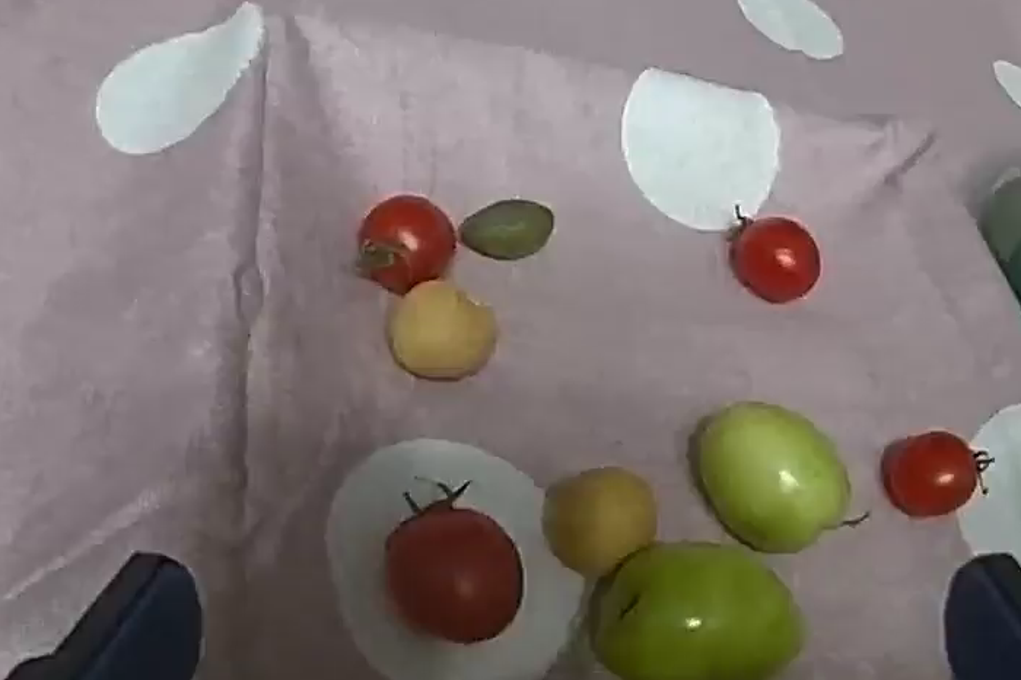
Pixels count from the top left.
Horizontally speaking, does the pink polka-dot cloth located at (28,260) need to move left or right to be in the middle of the image? Answer in JSON.
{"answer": "right"}

Horizontal direction for moving the large red tomato located at (454,574) to the pink polka-dot cloth located at (28,260)? (left/right)
Answer in JSON.
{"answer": "left"}

Can you confirm whether the large red tomato located at (454,574) is wider than 7 centimeters? Answer in JSON.
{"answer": false}

As the frame is displayed, does the large red tomato located at (454,574) sit down or up from the pink polka-dot cloth located at (28,260)? Answer in JSON.
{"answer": "down"}

